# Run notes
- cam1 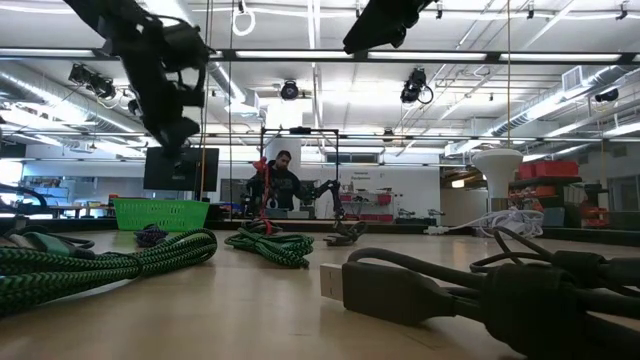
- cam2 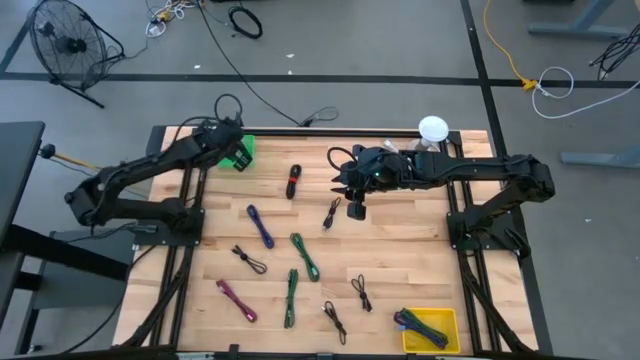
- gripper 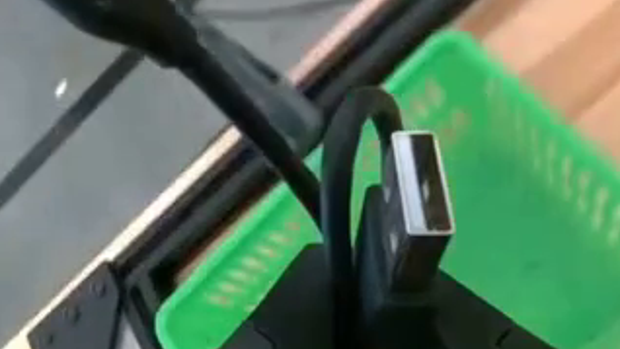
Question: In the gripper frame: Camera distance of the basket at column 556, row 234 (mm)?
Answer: around 225 mm

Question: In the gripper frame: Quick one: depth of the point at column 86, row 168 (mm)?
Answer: around 1570 mm

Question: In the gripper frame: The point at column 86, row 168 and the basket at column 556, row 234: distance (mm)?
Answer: around 1491 mm

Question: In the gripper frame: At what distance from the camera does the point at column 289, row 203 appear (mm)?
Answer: around 225 mm

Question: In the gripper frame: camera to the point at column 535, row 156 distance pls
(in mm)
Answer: around 212 mm

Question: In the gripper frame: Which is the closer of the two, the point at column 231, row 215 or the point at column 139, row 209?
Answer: the point at column 231, row 215

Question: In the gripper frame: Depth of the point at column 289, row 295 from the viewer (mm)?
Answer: around 84 mm

